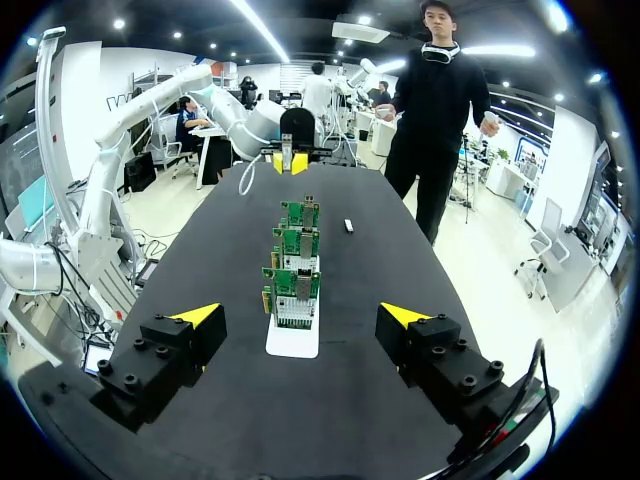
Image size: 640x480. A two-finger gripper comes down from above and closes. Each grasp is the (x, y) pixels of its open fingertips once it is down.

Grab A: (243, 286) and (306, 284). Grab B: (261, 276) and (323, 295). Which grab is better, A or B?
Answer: B

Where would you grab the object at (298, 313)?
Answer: [[259, 285], [324, 287]]

